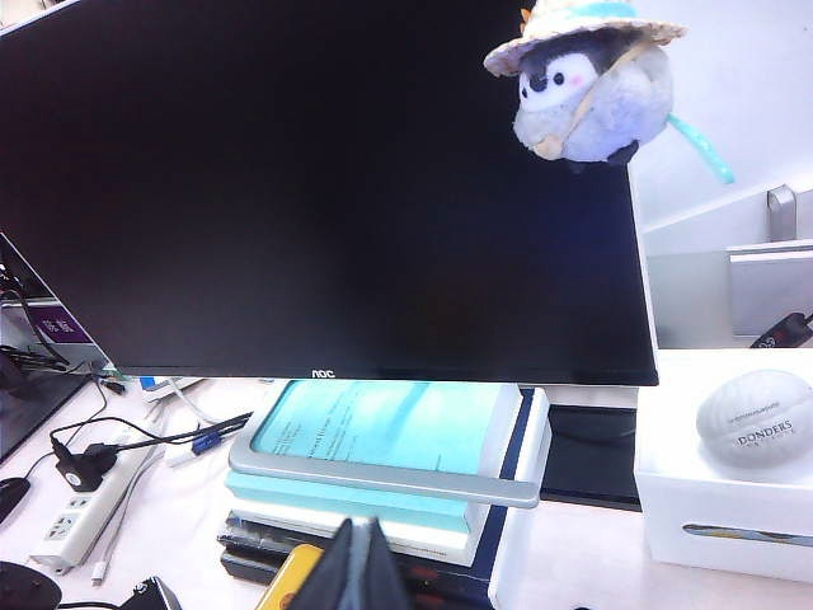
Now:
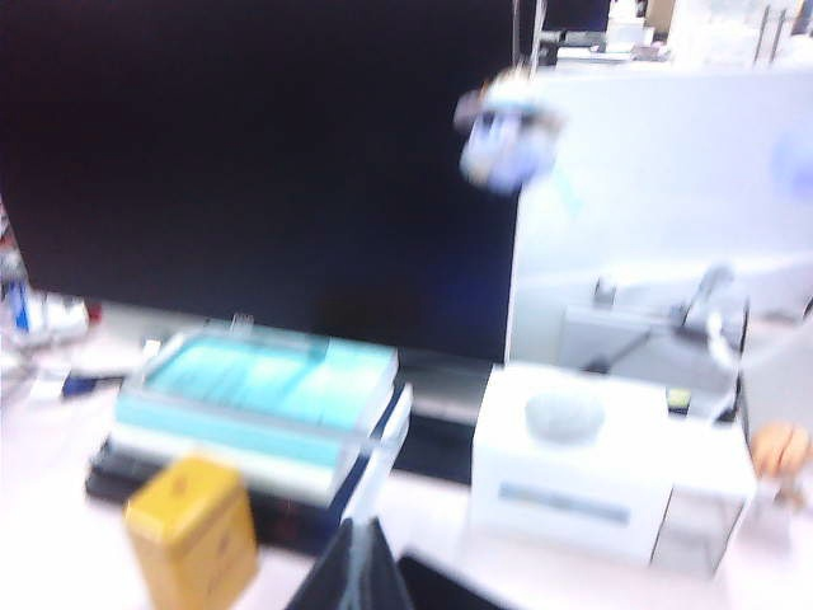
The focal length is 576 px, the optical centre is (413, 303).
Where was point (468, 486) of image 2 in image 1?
[638, 509]
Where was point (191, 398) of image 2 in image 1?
[298, 456]
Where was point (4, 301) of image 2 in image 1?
hidden
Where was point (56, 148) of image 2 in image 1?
[75, 234]
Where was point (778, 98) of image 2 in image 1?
out of view
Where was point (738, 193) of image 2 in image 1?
out of view
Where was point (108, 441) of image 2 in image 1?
[232, 514]
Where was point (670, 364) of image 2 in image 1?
out of view
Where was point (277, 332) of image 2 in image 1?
[363, 376]
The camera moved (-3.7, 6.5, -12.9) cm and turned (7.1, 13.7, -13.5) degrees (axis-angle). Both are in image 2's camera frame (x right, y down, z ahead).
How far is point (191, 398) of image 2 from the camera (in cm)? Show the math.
In image 1: (298, 456)
Lens distortion: small
With the camera's turn undone = (298, 456) rotated by (-7.1, -13.7, 13.5) degrees = (90, 500)
Disparity in y = 500 - 398 = 102 px
Pixels from centre = 500 - 303 = 197 px
Depth = (focal length * move down - pixels from centre * move ahead) / disparity = (576 * 6.5 - 197 * (-12.9)) / 102 = (3744 - (-2541.3)) / 102 = 6285.3 / 102 = 61.6 cm
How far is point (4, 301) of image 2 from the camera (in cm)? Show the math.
In image 1: hidden, so can't triangulate
Depth: about 93.5 cm
